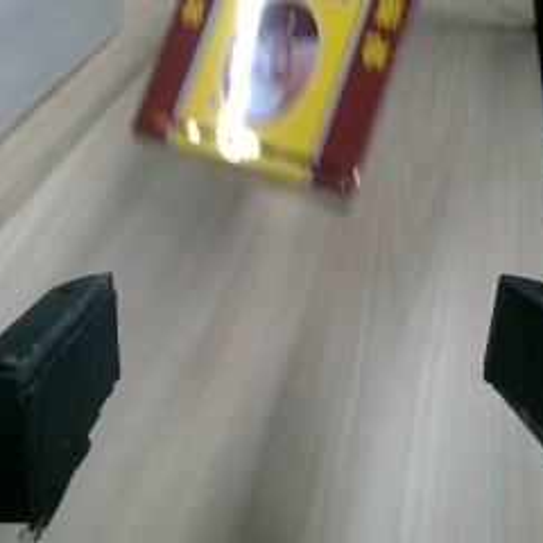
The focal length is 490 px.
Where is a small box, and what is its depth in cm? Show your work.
Pixel: (272, 73)
Edge pixels: (167, 37), (378, 99)
Span in the image = √((378 − 167)² + (99 − 37)²) = 220 px
Real span ≈ 7.1 cm
Distance = focal length × real span ÷ span in the image = 490 × 7.1 ÷ 220 = 15.8 cm
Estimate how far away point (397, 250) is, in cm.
21.3
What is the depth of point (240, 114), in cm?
15.6
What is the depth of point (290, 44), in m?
0.154
